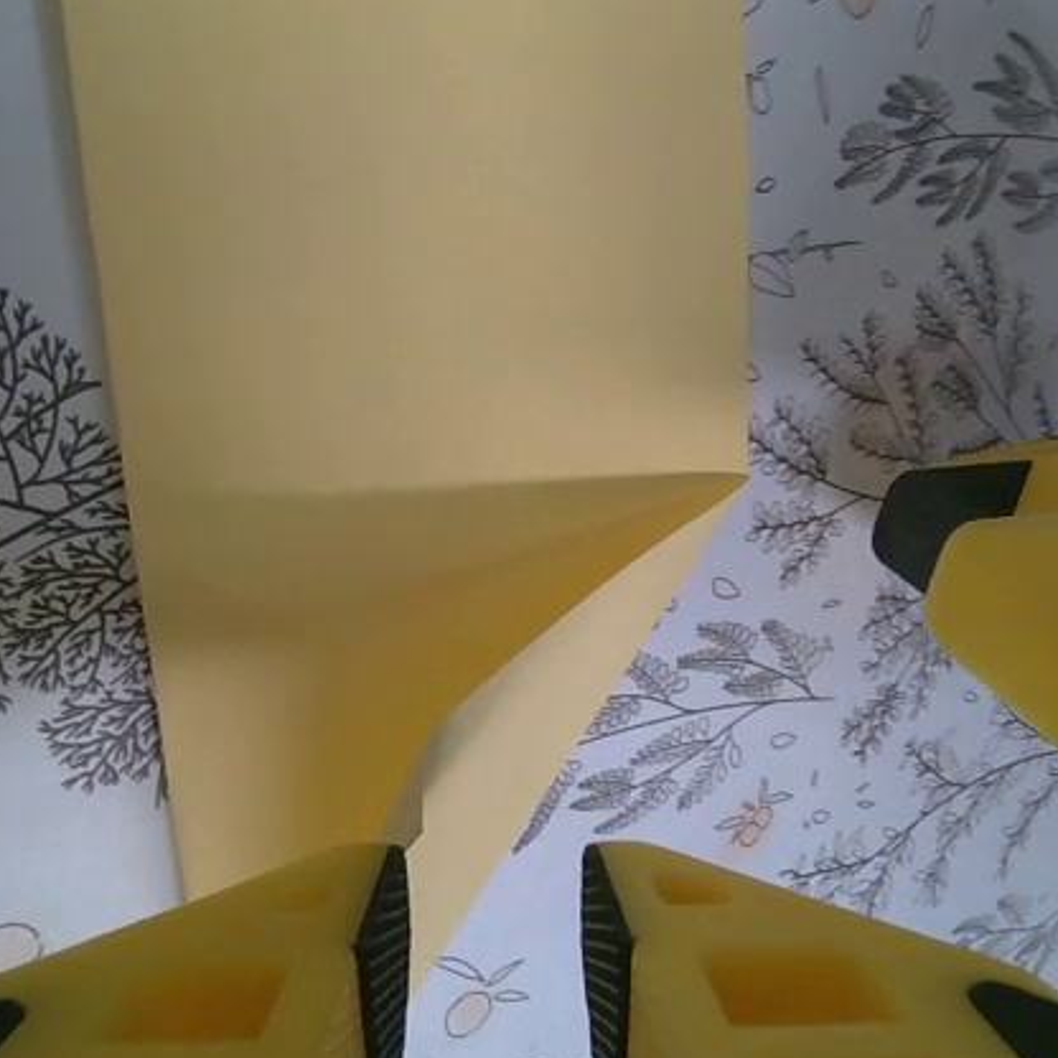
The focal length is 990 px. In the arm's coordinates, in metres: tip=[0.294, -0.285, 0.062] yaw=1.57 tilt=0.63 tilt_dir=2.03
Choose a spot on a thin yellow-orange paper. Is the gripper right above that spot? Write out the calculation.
Thin yellow-orange paper: pixel (413, 158)
Spot straight below the gripper: (306, 730)
Gap right in the image ≈ 0.018 m
Gap up in the image ≈ 0.074 m
Image right, in the arm's axes = (cos(yaw), sin(yaw)) = (cos(1.57), sin(1.57)) = (0.001, 1.000)
Image up, in the arm's axes = (-sin(yaw), cos(yaw)) = (-1.000, 0.001)
Move = gap right × image right + gap up × image up = 0.018 × (0.001, 1.000) + 0.074 × (-1.000, 0.001) = (-0.074, 0.018) m
Target = tip + move = (0.294, -0.285) + (-0.074, 0.018) = (0.220, -0.267) m
Length of the move = √((-0.074)² + 0.018²) = 0.076 m
Lined up (within 0.02 m)? 0.076 ≥ 0.02, so no
